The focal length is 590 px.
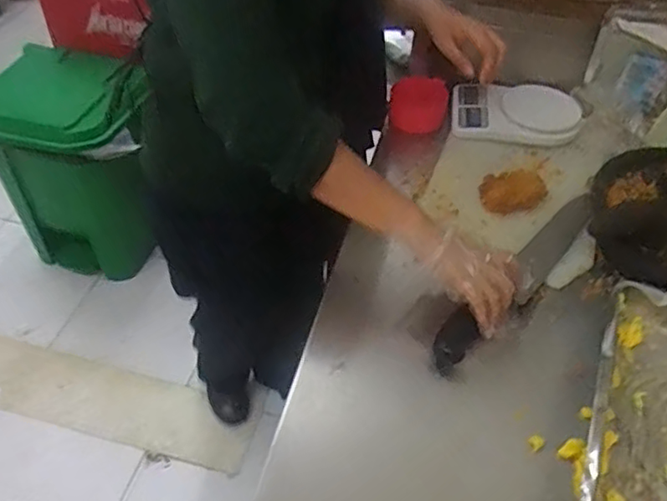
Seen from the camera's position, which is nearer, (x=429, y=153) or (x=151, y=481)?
(x=429, y=153)

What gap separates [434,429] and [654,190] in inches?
18.80

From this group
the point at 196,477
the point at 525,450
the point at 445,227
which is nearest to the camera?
the point at 525,450

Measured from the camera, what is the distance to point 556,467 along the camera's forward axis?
0.567 meters

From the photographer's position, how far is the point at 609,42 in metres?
0.910

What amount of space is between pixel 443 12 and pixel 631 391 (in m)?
0.527

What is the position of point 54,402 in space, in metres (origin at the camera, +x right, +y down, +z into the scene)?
(-0.740, 0.404, 1.569)

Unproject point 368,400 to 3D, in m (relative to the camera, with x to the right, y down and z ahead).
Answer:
(0.036, 0.153, 0.603)

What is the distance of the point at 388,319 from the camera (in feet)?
2.194

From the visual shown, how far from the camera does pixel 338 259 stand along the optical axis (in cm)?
73.8

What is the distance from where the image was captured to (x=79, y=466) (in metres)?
1.433

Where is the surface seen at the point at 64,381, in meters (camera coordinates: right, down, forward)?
(-0.734, 0.357, 1.607)

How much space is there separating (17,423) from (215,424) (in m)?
0.522

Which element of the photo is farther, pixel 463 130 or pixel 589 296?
pixel 463 130

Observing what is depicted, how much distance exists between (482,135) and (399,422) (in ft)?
1.628

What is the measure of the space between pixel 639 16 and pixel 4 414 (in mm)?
1666

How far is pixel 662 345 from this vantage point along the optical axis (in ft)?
2.156

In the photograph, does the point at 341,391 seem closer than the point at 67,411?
Yes

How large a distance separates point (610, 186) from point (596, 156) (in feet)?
0.339

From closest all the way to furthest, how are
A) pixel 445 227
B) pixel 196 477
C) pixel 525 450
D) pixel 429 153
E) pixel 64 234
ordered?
1. pixel 525 450
2. pixel 445 227
3. pixel 429 153
4. pixel 196 477
5. pixel 64 234

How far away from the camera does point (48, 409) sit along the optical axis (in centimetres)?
155.4

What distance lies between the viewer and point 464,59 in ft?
2.663

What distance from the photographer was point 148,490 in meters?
1.391
